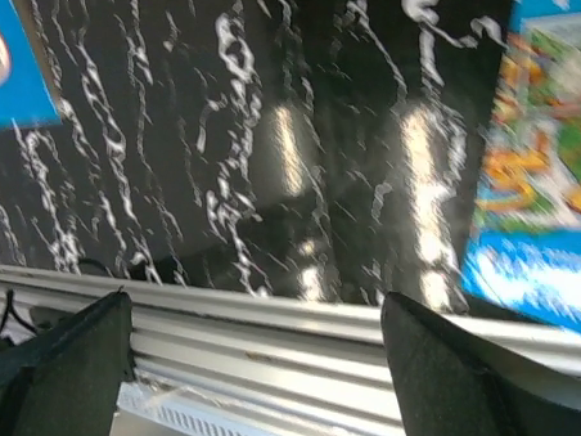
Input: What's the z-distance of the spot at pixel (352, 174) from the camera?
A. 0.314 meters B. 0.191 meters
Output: A
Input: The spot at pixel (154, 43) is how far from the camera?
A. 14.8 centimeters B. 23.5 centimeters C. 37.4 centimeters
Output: C
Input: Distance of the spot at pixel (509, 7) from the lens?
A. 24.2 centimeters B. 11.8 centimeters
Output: A
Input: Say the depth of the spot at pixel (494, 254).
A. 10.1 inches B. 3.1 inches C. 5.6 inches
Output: A
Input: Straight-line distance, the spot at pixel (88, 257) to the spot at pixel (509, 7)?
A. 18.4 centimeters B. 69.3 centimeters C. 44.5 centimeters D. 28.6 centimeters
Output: C
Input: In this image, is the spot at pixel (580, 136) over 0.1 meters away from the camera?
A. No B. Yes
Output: B
